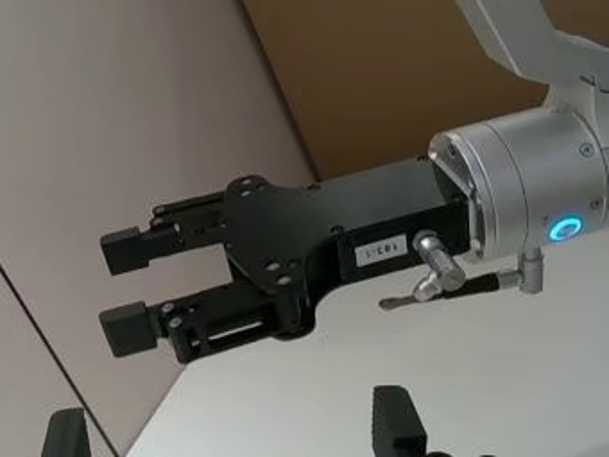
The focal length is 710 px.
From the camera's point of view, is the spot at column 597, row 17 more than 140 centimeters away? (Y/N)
N.
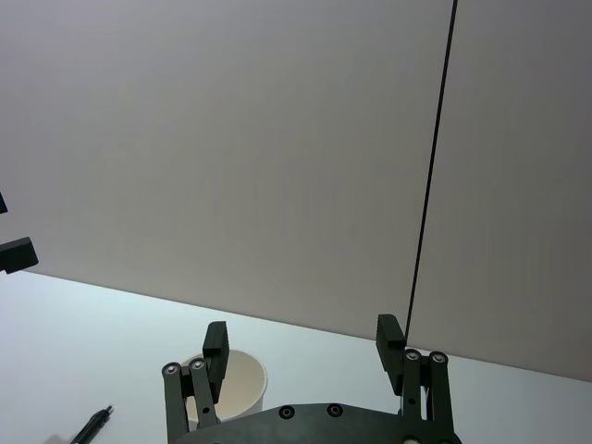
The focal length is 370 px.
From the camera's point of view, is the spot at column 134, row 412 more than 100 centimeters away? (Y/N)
N.
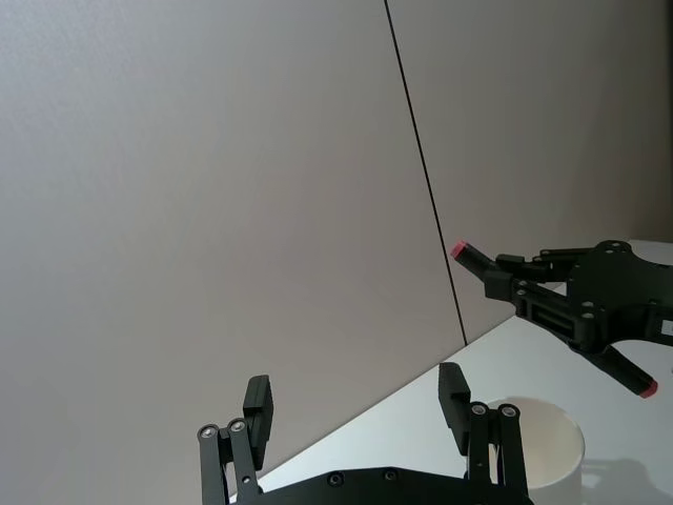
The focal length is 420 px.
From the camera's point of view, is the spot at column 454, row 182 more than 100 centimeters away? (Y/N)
N.
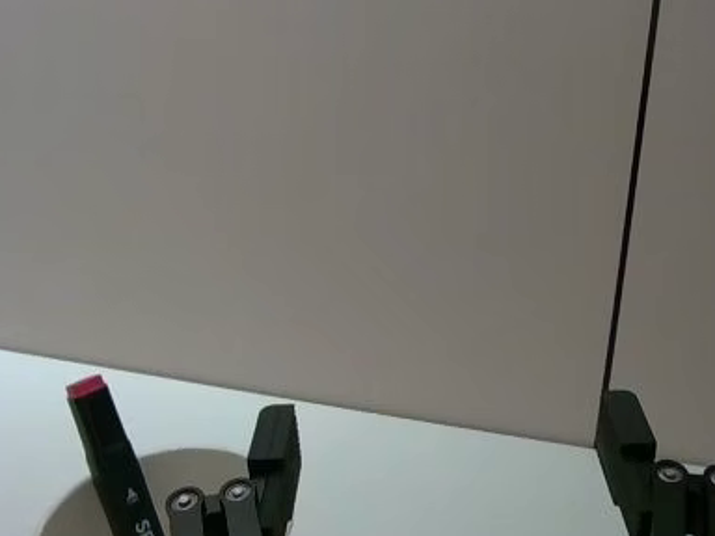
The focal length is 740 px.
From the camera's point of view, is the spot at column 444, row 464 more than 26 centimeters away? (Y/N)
Y.
